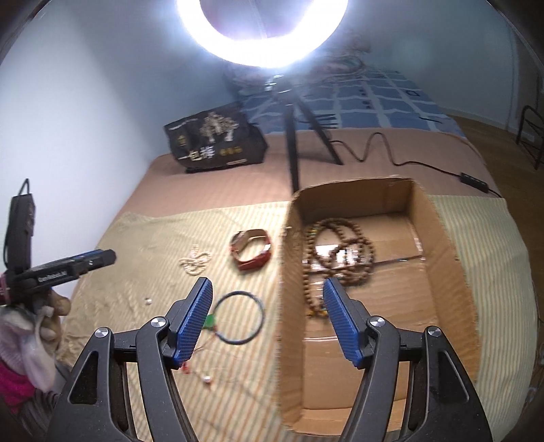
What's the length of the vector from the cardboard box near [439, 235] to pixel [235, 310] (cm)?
25.1
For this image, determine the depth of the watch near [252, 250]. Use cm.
29.4
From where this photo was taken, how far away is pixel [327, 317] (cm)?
19.9
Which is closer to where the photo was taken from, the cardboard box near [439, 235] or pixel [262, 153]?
cardboard box near [439, 235]
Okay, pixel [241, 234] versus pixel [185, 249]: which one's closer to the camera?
pixel [241, 234]
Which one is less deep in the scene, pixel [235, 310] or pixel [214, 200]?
pixel [235, 310]
